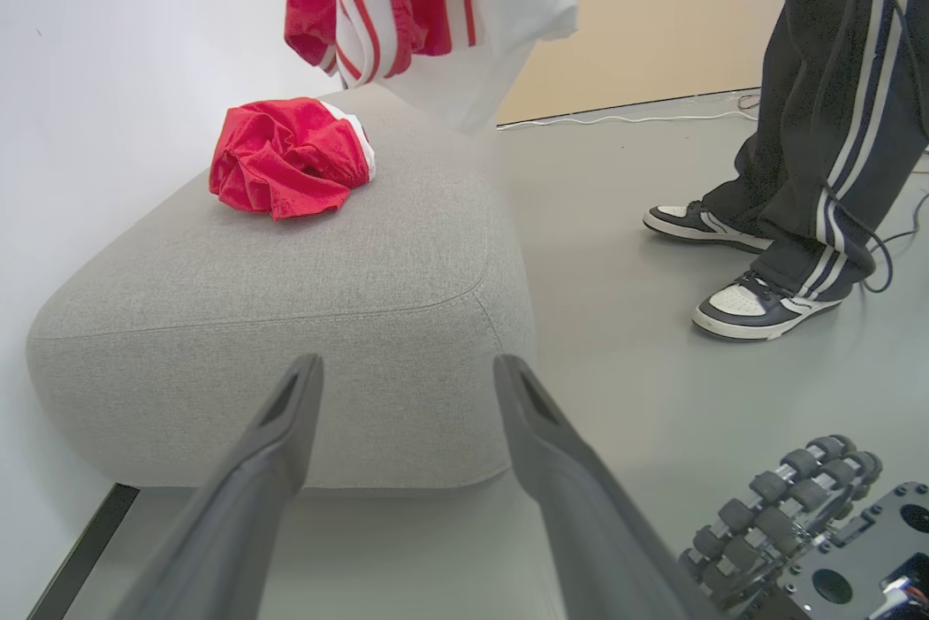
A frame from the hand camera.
In terms of the image's left and right, which way does the garment at pixel (851,151) go to reach the cloth at pixel (293,157)?
=> Left
Based on the image, is the cloth at pixel (293,157) less than 3 in across?
=> No
